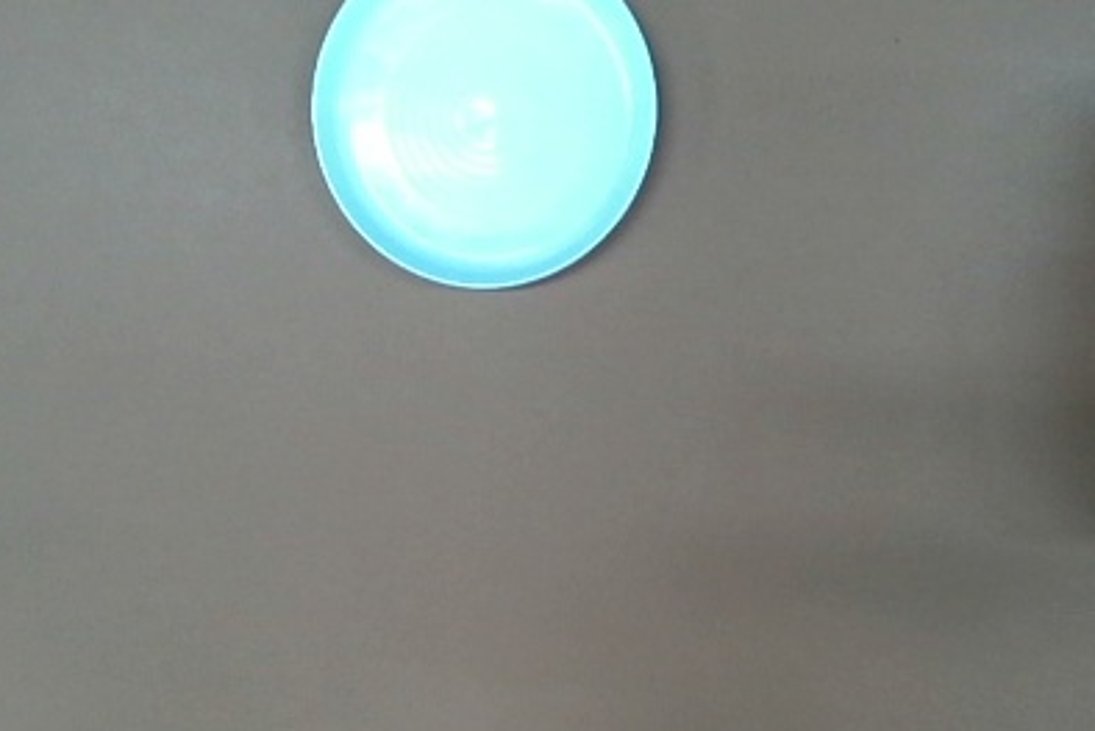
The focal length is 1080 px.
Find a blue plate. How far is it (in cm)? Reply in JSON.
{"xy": [487, 76], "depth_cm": 58.1}
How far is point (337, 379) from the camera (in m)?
0.624
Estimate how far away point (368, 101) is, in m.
0.585
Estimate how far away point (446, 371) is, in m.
0.619
